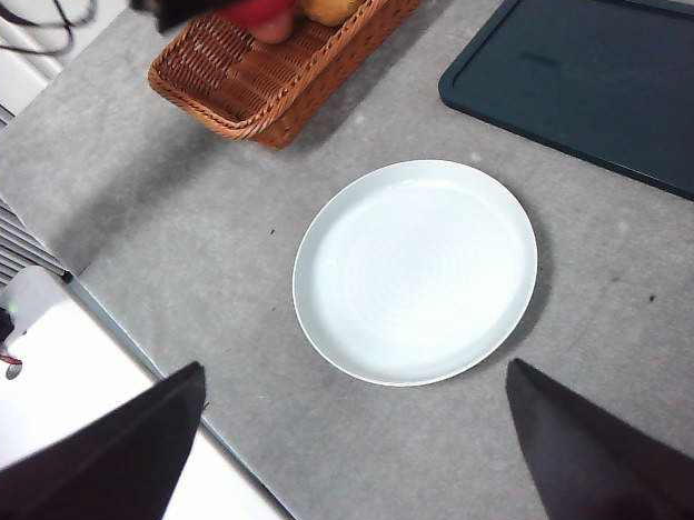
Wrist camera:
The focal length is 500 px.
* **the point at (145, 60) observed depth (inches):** 26
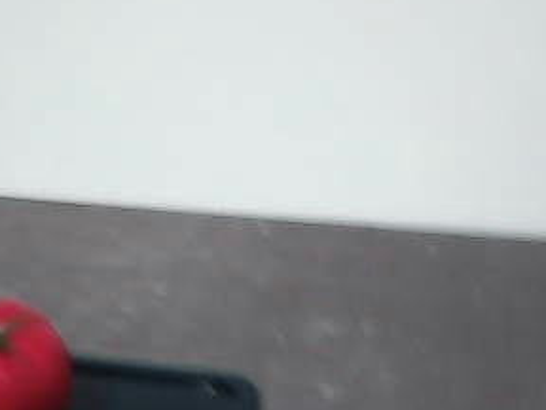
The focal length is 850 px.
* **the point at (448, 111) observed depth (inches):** 27
